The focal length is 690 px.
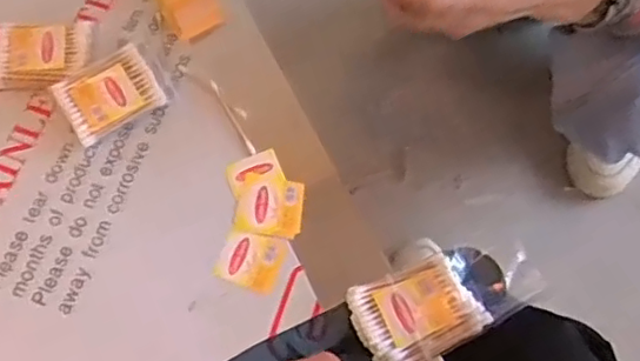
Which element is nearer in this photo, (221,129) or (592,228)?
(221,129)

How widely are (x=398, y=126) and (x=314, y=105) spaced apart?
0.606ft

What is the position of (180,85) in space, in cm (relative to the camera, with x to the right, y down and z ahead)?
(-11.1, -7.6, 54.6)

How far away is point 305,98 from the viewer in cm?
137.9

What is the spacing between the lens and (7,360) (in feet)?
1.547

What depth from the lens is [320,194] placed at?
0.513 m

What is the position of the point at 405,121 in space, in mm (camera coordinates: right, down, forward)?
(157, -109, 1284)

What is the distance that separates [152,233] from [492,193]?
2.848 feet

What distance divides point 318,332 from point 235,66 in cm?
21.9

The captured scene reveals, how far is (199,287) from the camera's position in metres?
0.488

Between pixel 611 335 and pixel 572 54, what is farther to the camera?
pixel 611 335

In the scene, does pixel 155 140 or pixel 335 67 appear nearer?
pixel 155 140

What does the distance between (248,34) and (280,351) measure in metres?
0.257

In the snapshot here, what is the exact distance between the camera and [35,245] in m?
0.498

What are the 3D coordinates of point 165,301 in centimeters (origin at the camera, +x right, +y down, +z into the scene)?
(-10.9, 8.5, 48.5)

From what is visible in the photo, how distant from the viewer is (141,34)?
0.562 m

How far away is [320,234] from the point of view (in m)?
0.504

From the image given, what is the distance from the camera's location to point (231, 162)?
0.523 m

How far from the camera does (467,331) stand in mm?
464

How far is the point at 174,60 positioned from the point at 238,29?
0.058 m

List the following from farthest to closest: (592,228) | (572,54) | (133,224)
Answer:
(592,228) > (572,54) > (133,224)

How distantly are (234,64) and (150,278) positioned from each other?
182 mm

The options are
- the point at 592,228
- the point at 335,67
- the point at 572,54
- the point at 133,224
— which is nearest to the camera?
the point at 133,224
